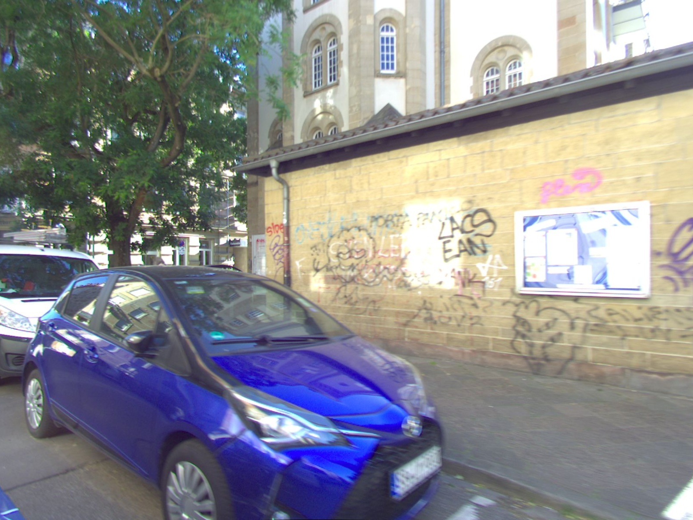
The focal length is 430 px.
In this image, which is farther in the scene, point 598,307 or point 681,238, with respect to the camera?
point 598,307

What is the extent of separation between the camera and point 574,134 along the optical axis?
5.37m

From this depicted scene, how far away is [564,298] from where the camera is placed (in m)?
5.41

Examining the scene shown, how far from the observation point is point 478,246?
19.8 feet

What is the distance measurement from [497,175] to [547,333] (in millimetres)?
2051

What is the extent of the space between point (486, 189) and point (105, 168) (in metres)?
10.1

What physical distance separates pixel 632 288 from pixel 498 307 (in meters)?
1.47

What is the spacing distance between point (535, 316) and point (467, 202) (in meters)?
1.72

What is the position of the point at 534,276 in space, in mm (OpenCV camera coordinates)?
(2374, 197, 5669)

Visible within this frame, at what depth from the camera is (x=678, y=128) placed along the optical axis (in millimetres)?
4740

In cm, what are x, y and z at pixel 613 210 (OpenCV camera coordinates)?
(302, -55, 513)

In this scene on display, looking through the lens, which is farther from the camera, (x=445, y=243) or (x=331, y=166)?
(x=331, y=166)

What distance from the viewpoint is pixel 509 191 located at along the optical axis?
5.76 meters

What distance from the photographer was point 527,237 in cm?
555

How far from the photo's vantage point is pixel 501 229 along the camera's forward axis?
5828mm

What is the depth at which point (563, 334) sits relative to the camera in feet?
17.7

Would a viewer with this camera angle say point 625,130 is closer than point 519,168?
Yes

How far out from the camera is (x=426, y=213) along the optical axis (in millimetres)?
6453

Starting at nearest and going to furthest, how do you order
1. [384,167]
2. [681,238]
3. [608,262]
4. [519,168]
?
[681,238]
[608,262]
[519,168]
[384,167]

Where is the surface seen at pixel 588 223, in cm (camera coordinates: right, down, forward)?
(282, -42, 525)

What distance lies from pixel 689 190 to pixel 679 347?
1.59 m

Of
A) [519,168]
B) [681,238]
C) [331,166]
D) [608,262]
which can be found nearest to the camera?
[681,238]

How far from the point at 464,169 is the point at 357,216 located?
6.21 feet
